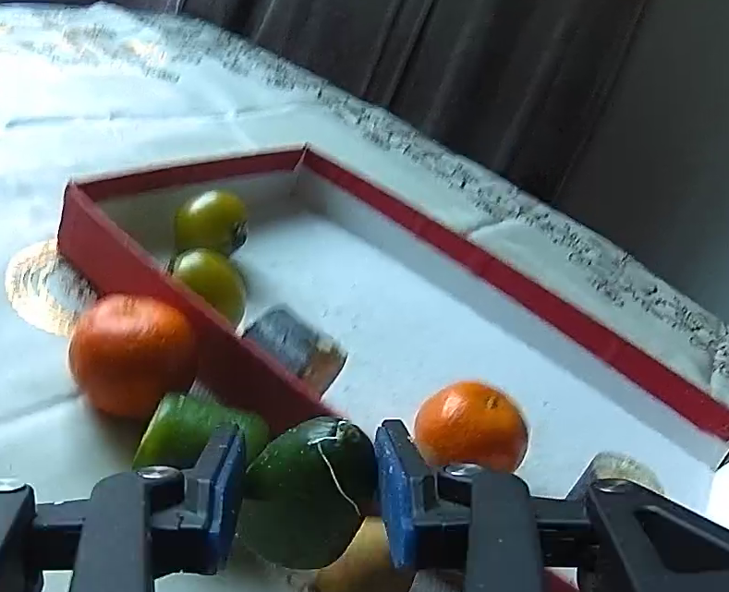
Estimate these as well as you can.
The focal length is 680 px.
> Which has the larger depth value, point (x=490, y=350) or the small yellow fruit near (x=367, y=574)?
point (x=490, y=350)
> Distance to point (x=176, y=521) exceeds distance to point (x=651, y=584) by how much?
25 millimetres
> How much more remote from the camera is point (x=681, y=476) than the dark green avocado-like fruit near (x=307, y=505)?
193 millimetres
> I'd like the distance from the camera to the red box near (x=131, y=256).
254 millimetres
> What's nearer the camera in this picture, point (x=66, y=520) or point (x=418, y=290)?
point (x=66, y=520)
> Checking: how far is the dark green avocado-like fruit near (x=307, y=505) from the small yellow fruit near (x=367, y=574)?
69 millimetres
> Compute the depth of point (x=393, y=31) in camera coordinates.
964 millimetres
